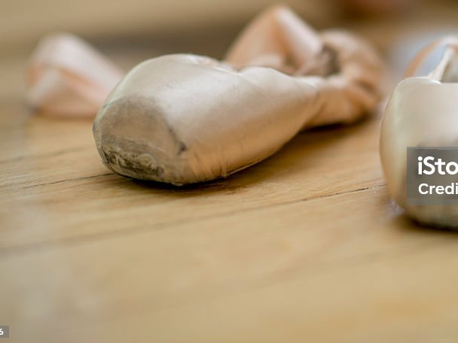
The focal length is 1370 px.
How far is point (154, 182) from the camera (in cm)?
72.6
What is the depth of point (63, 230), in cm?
66.3
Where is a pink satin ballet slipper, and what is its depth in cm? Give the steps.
Position in the image: (234, 101)
Edges: (98, 146), (377, 56)
Size in the image = sqrt((377 - 98)^2 + (146 - 56)^2) = 293 px
Real size ≈ 15.5 cm
Depth = focal length * real size / size in the image = 1370 * 15.5 / 293 = 72.5 cm
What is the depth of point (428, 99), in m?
0.668
